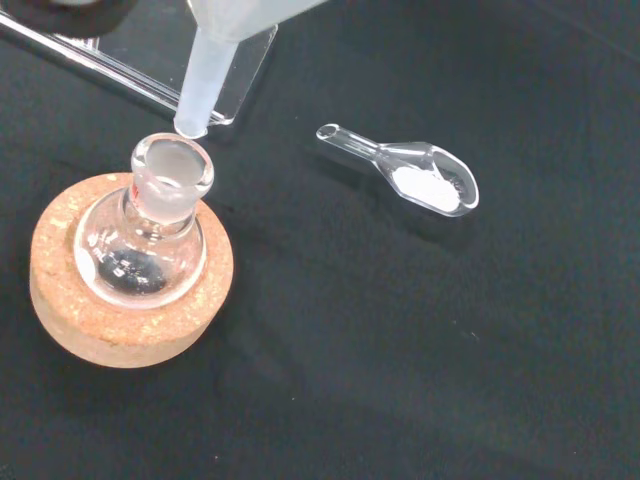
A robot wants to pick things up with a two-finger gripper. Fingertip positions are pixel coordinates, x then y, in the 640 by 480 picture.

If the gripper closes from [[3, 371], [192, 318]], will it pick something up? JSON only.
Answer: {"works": false, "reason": "slips"}

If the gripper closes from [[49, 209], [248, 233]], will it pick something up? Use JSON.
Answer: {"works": true}

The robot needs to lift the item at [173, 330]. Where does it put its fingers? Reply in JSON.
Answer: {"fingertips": [[67, 174], [235, 244]]}

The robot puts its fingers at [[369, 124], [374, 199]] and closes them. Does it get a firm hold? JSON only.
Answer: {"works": true}

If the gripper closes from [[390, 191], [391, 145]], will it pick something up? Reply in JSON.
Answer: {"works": true}

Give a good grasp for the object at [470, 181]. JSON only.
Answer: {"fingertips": [[388, 208], [403, 131]]}

